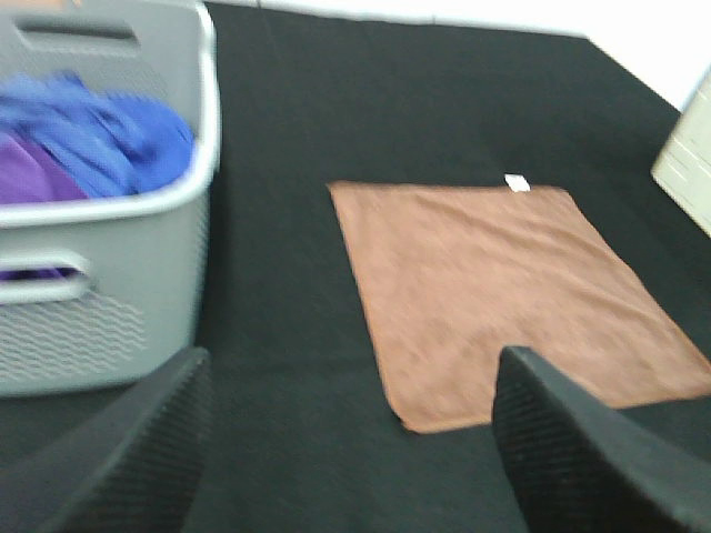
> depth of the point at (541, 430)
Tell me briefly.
3.8 inches, roughly.
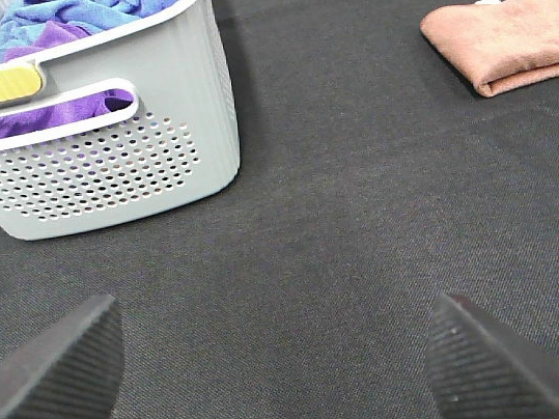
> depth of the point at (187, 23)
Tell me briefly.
13.3 inches, roughly.
